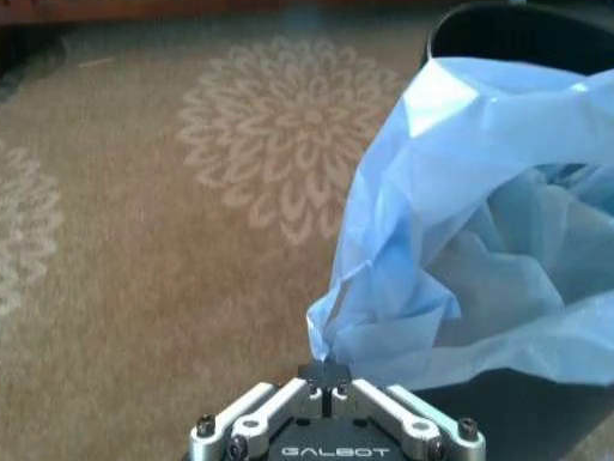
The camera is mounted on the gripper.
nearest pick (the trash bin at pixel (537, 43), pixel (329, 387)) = pixel (329, 387)
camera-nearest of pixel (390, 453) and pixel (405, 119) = pixel (390, 453)
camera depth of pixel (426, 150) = 0.175 m
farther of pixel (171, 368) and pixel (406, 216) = pixel (171, 368)
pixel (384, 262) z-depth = 0.181 m
